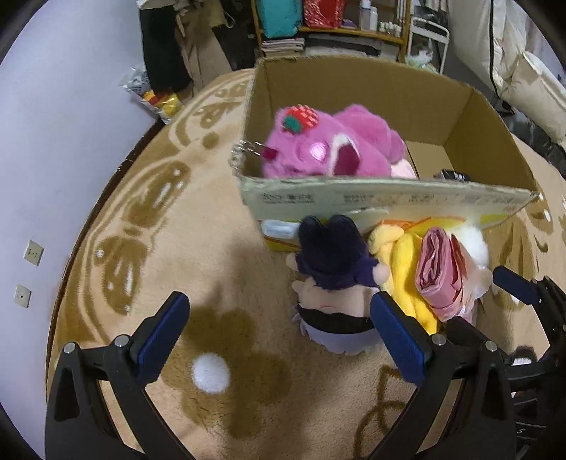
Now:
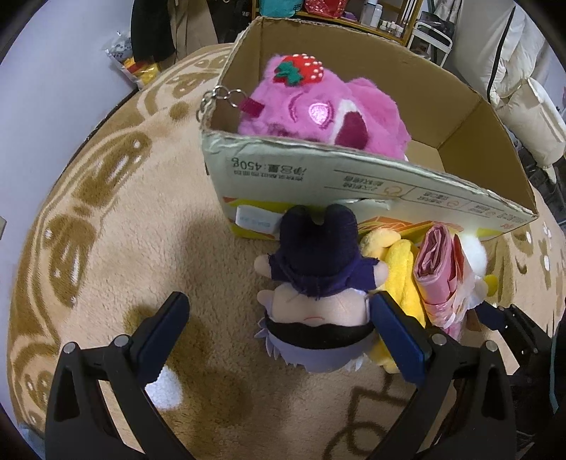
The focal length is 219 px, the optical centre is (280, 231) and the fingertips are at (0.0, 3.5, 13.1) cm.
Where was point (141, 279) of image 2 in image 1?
[192, 282]
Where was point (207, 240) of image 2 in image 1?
[248, 246]
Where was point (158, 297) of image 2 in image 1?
[209, 296]
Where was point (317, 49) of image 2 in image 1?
[316, 81]
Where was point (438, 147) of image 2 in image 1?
[443, 144]
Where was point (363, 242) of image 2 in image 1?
[369, 240]
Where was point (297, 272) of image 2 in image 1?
[314, 269]
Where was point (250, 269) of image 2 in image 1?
[285, 266]
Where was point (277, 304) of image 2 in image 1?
[304, 293]
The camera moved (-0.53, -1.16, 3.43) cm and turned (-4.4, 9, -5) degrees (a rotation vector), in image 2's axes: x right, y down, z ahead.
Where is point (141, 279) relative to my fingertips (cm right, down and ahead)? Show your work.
Match in image 1: (192, 282)
Lens distortion: too large to triangulate
Depth by eye ≈ 14.1 cm
Right of the camera ≈ -10.7 cm
Down from the camera ≈ 3.7 cm
From the fingertips = (right, down, depth) - fingertips = (-10.7, 3.7, 14.1) - (0.0, 3.5, 13.1) = (-10.7, 0.2, 1.0) cm
Is that point where the fingertips would close? no
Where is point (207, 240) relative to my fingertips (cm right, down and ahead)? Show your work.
Match in image 1: (248, 246)
Lens distortion: small
Corrected for the turn = (248, 246) rotated by (4.4, -9, 5) degrees = (211, 225)
Shift in y = 225 - 240 = -15 px
Pixels from centre = 225 - 231 = -6 px
Depth = (focal length * move down - pixels from centre * move ahead) / shift = (219 * (-1.16) - (-6) * 3.43) / (-15) = (-254.04 - (-20.58)) / (-15) = -233.46 / (-15) = 15.6 cm
Right of the camera ≈ -5.4 cm
Down from the camera ≈ 0.7 cm
From the fingertips = (right, down, depth) - fingertips = (-5.4, 0.7, 15.6) - (0.0, 3.5, 13.1) = (-5.4, -2.8, 2.5) cm
Is that point where the fingertips would close? no
